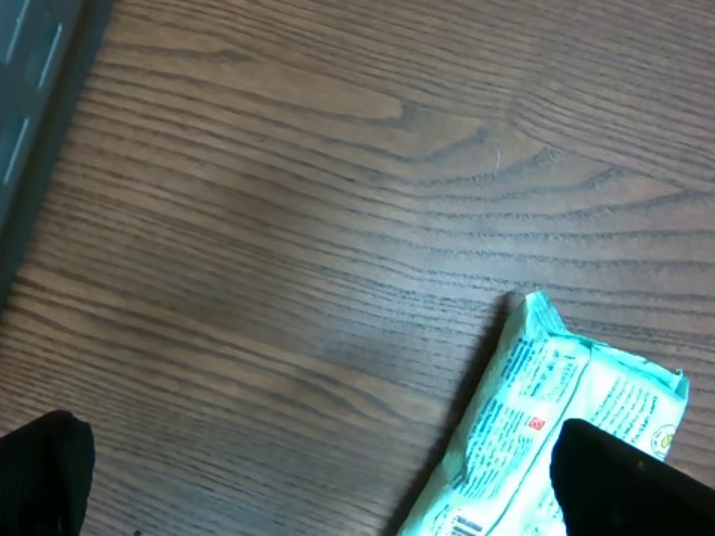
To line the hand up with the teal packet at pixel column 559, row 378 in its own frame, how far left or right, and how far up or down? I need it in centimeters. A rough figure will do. Right: 9 centimetres / down: 4 centimetres
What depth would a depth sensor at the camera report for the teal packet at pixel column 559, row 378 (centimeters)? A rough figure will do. About 18 centimetres
